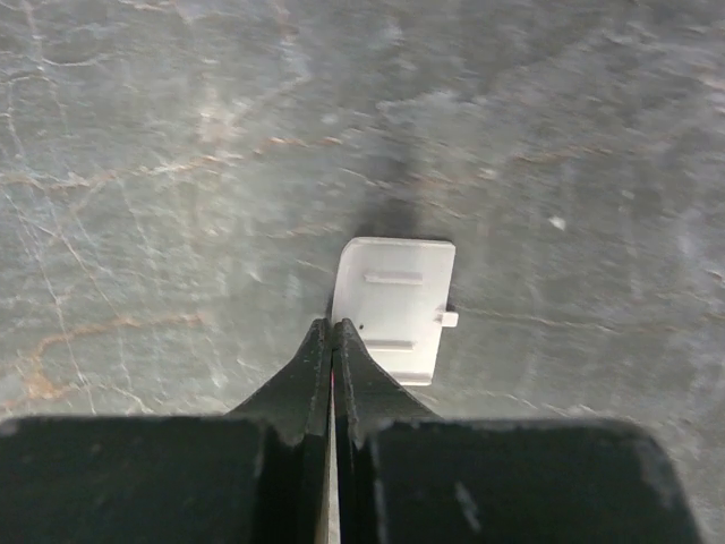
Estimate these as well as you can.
**How much distance separates the camera from the spot at (366, 39)? Report lengths in m. Roughly is fine.**
I'd estimate 0.13 m.

**How much distance separates the camera from the spot at (404, 396)? Report lengths in m. Roughly is fine.**
I'd estimate 0.09 m.

**How much distance separates the camera from the spot at (25, 117)? Report lengths in m. Roughly is fine.**
I'd estimate 0.14 m.

**How much distance separates the camera from the spot at (408, 166)? Report lengths in m. Roughly is fine.**
I'd estimate 0.14 m.

**How much distance separates the camera from the spot at (556, 64)? Report lengths in m. Roughly is fine.**
I'd estimate 0.13 m.

